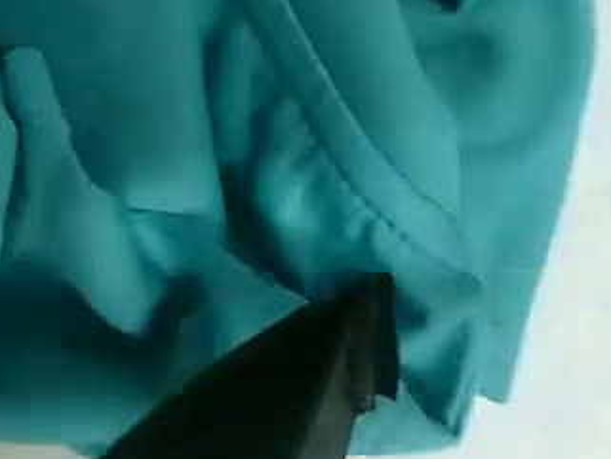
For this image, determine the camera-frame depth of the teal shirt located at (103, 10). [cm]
Looking through the camera, the teal shirt located at (103, 10) is about 14 centimetres away.
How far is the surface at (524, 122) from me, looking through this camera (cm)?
From the viewpoint of this photo, the surface at (524, 122) is 16 centimetres away.
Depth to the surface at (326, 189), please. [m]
Measured from the camera, the surface at (326, 189) is 0.14 metres away.
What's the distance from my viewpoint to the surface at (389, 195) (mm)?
The distance from the camera to the surface at (389, 195) is 141 millimetres.
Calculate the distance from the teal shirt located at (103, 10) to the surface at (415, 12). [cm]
The estimated distance from the surface at (415, 12) to the teal shirt located at (103, 10) is 5 centimetres.
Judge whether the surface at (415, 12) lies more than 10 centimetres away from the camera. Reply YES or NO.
YES
